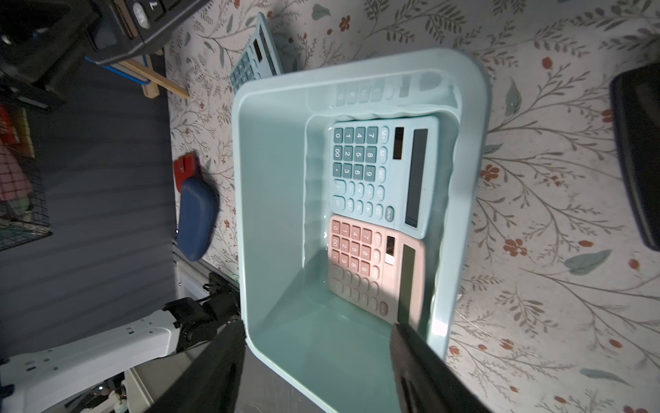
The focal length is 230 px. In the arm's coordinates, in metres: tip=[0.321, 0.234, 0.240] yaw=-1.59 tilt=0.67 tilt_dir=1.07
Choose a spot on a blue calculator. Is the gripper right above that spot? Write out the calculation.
Blue calculator: pixel (260, 65)
Going straight down, the gripper lands at: (424, 225)
Error right in the image ~ -0.259 m
Error up in the image ~ 0.202 m
Image right, in the arm's axes = (cos(yaw), sin(yaw)) = (cos(-1.59), sin(-1.59)) = (-0.019, -1.000)
Image up, in the arm's axes = (-sin(yaw), cos(yaw)) = (1.000, -0.019)
Move = error right * image right + error up * image up = -0.259 * (-0.019, -1.000) + 0.202 * (1.000, -0.019) = (0.207, 0.255) m
New position = tip + move = (0.321, 0.234) + (0.207, 0.255) = (0.528, 0.489) m
Length of the move = sqrt(0.207**2 + 0.255**2) = 0.328 m
Lined up (within 0.02 m)? 0.328 >= 0.02, so no
